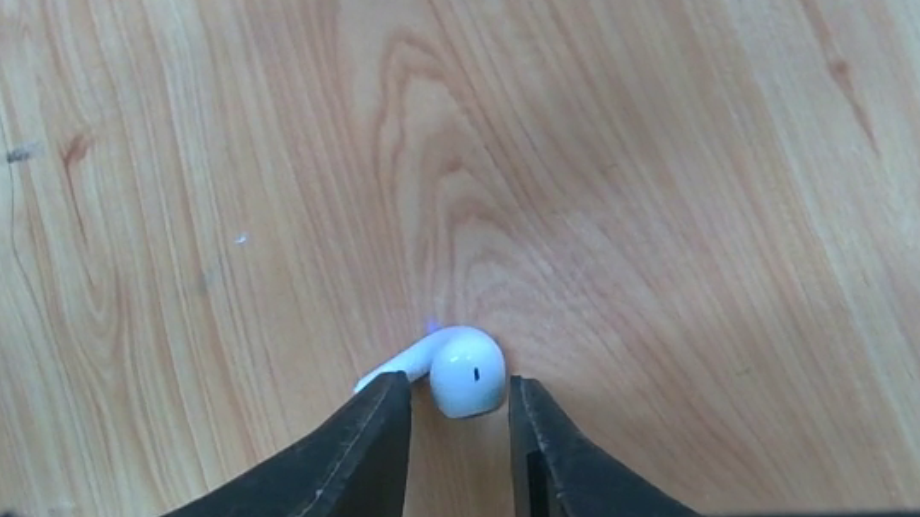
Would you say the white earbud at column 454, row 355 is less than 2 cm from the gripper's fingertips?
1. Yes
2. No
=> 1
